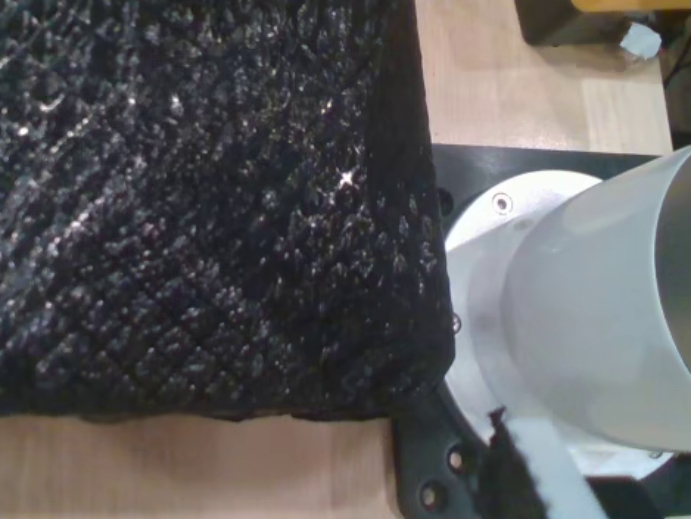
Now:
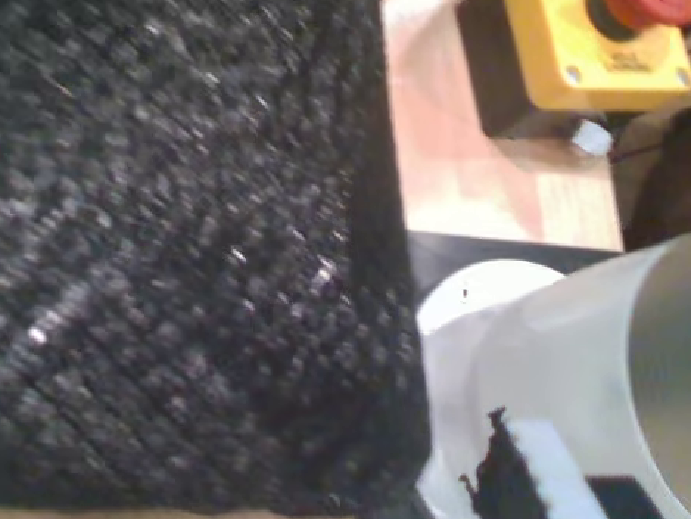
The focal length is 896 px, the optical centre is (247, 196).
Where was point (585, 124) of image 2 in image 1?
[634, 26]
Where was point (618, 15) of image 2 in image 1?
out of view
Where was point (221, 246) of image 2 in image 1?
[236, 162]
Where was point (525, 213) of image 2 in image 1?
[569, 121]
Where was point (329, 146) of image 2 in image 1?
[347, 58]
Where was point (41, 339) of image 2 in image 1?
[55, 255]
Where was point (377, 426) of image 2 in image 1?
[396, 334]
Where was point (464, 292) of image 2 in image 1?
[502, 203]
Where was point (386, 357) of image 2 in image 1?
[407, 265]
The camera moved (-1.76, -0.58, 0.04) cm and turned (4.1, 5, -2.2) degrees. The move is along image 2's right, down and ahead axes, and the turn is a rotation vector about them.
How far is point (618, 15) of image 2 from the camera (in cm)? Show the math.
Same point in image 1: out of view, so can't triangulate
Estimated depth: about 34.7 cm
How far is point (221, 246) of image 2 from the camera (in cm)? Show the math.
Same point in image 1: (236, 162)
Lens distortion: small
With the camera's turn undone = (236, 162) rotated by (-4.1, -5, 2.2) degrees = (158, 224)
Shift in x = 158 - 221 = -63 px
Pixels from centre = 158 - 247 = -89 px
Depth = (focal length * move right - pixels from centre * move ahead) / shift = (896 * (-1.76) - (-89) * 0.04) / (-63) = (-1576.96 - (-3.56)) / (-63) = -1573.4 / (-63) = 25.0 cm
